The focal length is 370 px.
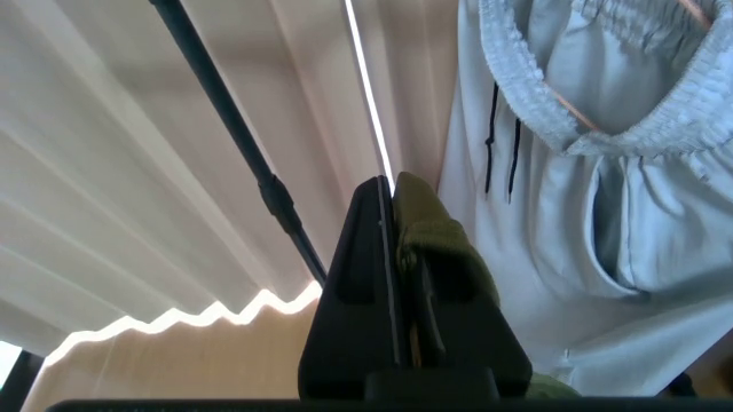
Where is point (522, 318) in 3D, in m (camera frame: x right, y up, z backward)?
(0.246, -0.175, -0.567)

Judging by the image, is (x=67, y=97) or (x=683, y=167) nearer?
(x=683, y=167)

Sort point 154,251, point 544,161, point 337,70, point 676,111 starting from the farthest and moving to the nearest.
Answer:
point 154,251 → point 337,70 → point 544,161 → point 676,111

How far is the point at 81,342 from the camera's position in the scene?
4.239ft

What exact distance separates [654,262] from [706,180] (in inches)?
3.61

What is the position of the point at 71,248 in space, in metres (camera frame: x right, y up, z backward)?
(-0.683, -0.103, -0.862)

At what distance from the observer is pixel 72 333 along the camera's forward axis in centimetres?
122.4

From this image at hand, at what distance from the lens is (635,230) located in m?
0.281

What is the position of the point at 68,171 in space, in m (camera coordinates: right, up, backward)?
(-0.542, 0.063, -0.676)

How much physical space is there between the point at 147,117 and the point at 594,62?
617 mm

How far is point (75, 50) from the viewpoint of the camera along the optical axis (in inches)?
20.03

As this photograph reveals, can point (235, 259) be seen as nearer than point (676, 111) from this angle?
No

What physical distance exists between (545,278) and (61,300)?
1.247 m

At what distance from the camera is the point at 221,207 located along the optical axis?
0.794m

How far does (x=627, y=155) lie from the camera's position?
0.831ft

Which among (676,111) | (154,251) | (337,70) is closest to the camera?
(676,111)

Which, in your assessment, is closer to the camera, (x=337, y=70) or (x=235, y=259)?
(x=337, y=70)

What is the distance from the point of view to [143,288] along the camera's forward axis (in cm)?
104.2

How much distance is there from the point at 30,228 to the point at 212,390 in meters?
0.656

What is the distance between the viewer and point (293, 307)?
1211 mm

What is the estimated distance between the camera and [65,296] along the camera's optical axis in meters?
1.032

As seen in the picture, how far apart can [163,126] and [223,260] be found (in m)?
0.451

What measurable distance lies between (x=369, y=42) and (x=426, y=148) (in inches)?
11.06
